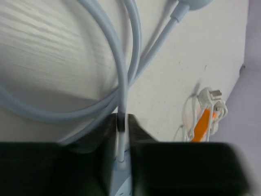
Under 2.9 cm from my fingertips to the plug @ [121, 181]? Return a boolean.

false

